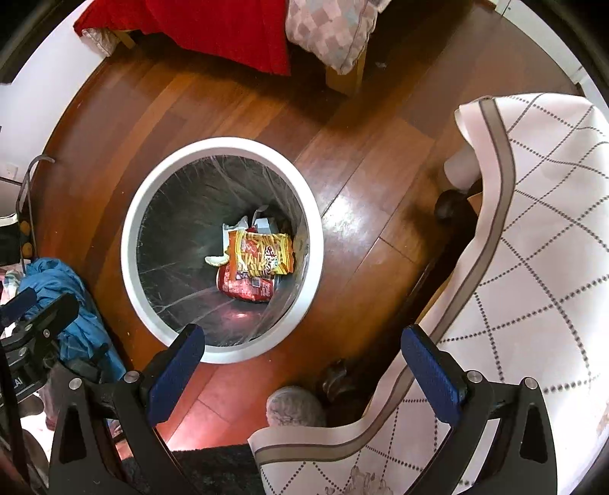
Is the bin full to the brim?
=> No, it's mostly empty.
Which of the two, the yellow packet located at (263, 253) or the spot at pixel (277, 155), is further from the camera?
=> The yellow packet located at (263, 253).
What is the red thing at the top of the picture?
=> It is a piece of red fabric hanging down.
Find the depth of the spot at pixel (327, 257).
=> 471 mm.
Say which is more distant from the camera: the spot at pixel (235, 136) or the spot at pixel (193, 315).
=> The spot at pixel (235, 136).
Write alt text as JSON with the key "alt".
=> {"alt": "Wide-angle view from above of a lined round bin holding some litter, on a wooden floor beside a table with a patterned white cover."}
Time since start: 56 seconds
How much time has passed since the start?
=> 56 seconds have passed since the start.
